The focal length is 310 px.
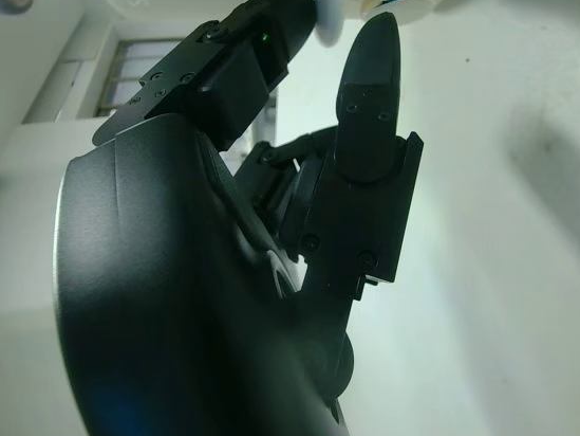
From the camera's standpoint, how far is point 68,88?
2066 millimetres

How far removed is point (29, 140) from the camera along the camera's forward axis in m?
1.788

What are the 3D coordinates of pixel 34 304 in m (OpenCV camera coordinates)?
(-1.103, 0.370, 1.388)

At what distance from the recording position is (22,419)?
1199 millimetres

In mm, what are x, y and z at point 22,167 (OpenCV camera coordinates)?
(-1448, -273, 1701)

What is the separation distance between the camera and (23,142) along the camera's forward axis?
1.781m

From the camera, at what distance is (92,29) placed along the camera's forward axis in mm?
2324

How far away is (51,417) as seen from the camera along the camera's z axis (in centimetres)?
121.3

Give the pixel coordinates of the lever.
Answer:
(326, 7)

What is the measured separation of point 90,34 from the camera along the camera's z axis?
7.523ft

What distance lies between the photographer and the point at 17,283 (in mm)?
1423
